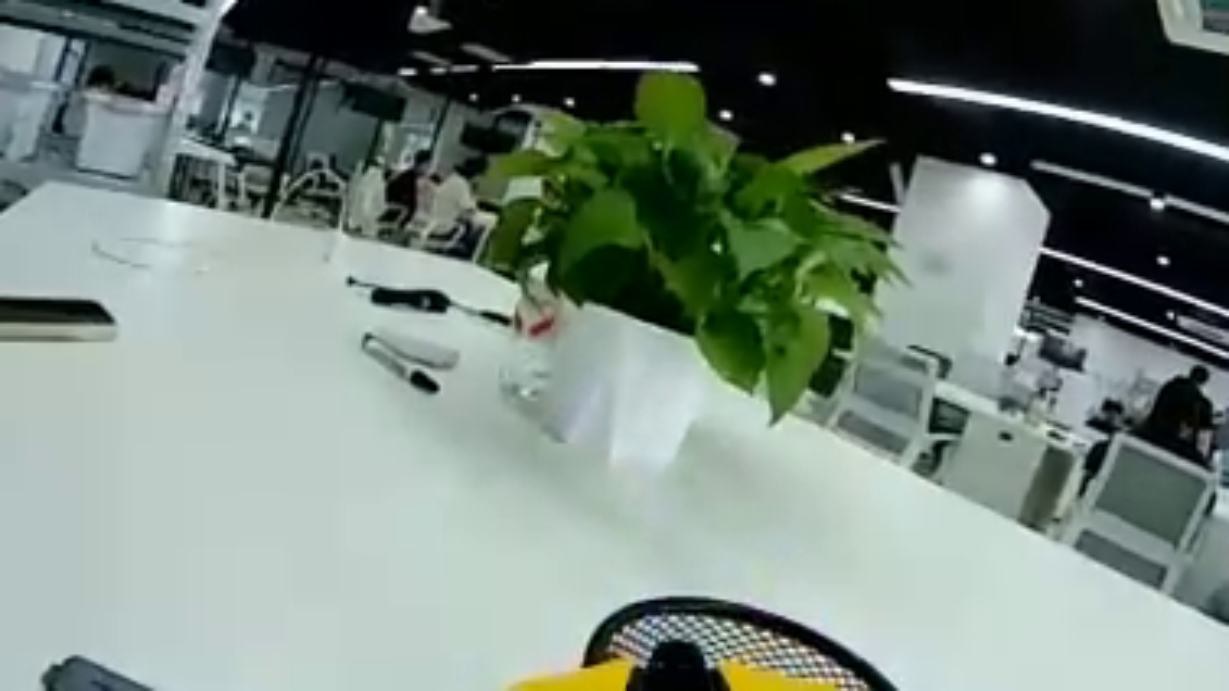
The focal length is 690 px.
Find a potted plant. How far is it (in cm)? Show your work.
Position in the image: (689, 249)
Opposite edges: (639, 91), (743, 390)
Size in the image = √((743 - 639)² + (390 - 91)²) = 317 px
Actual size ≈ 25.7 cm
Depth = focal length · actual size / size in the image = 690 · 25.7 / 317 = 55.9 cm
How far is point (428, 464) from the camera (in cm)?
46.0
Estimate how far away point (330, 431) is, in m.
0.450
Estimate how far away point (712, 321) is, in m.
0.539
